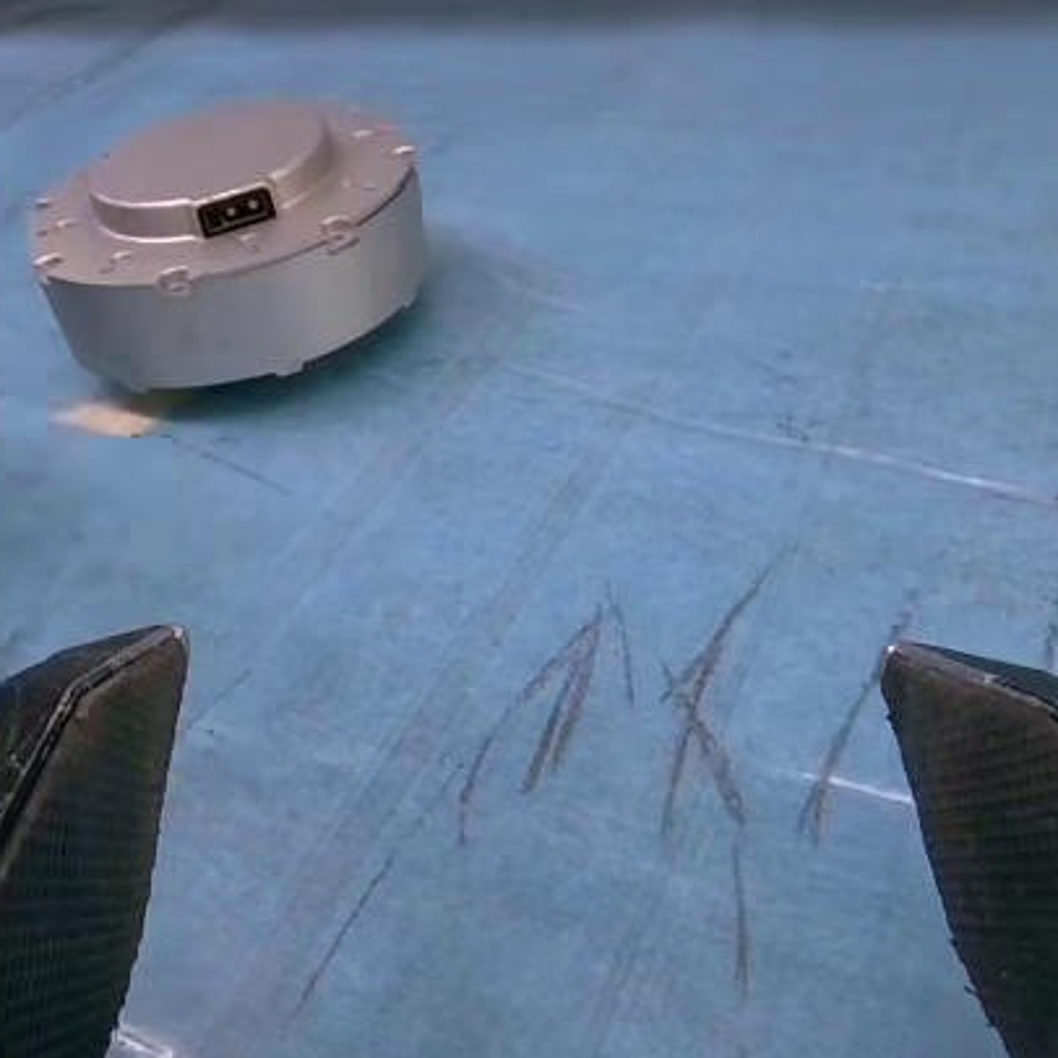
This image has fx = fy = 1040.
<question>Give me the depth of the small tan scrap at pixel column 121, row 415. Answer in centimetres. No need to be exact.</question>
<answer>24 centimetres or so.</answer>
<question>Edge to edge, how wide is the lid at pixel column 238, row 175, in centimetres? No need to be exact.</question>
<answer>8 centimetres wide.</answer>
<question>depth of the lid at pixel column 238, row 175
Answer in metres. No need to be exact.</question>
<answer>About 0.22 metres.</answer>
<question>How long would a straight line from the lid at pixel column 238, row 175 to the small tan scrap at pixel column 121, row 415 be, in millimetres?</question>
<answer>About 60 millimetres.</answer>
